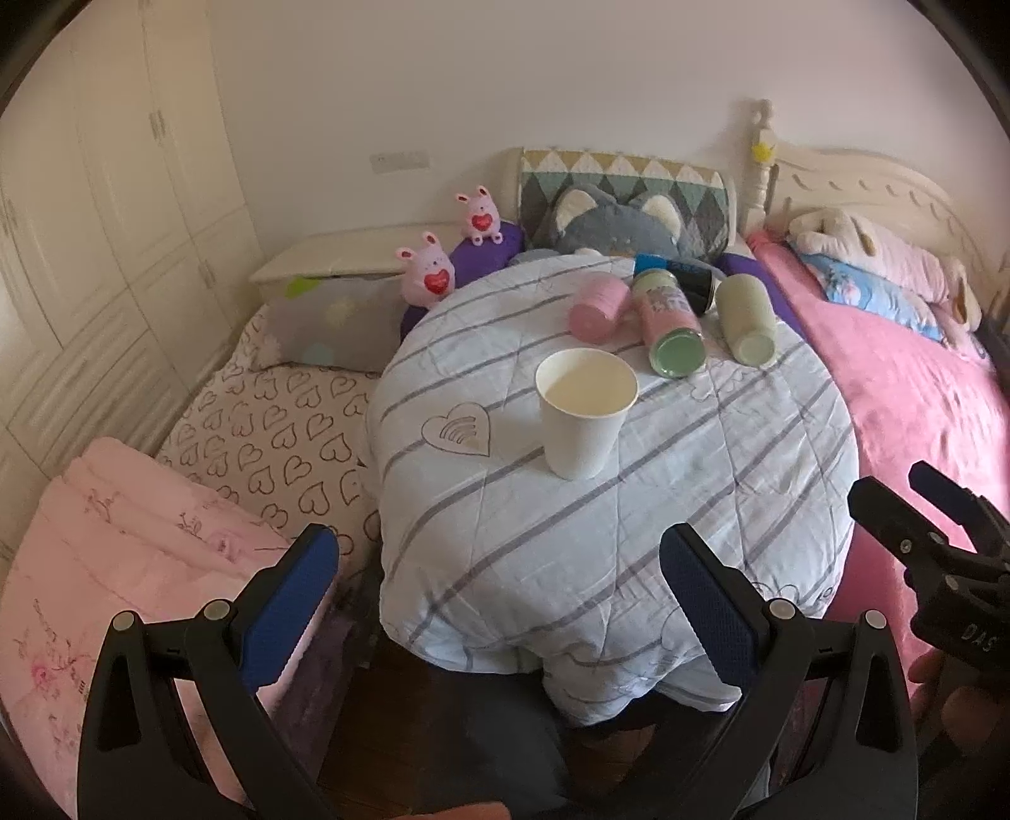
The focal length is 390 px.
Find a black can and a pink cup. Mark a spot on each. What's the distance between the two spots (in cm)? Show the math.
Black can: pixel (684, 272), depth ≈ 44.0 cm
Pink cup: pixel (598, 310), depth ≈ 40.0 cm
Gap across the image ≈ 15.2 cm
Depth gap = 44.0 − 40.0 = 4.0 cm
Straight-line distance = √(gap across the image² + depth gap²) = √(15.2² + 4.0²) = 15.7 cm
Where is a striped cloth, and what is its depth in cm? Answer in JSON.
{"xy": [631, 537], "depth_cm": 27.1}
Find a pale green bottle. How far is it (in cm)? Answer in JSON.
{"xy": [747, 315], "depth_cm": 36.9}
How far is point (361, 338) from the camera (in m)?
1.07
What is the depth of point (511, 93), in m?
0.97
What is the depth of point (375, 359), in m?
1.07
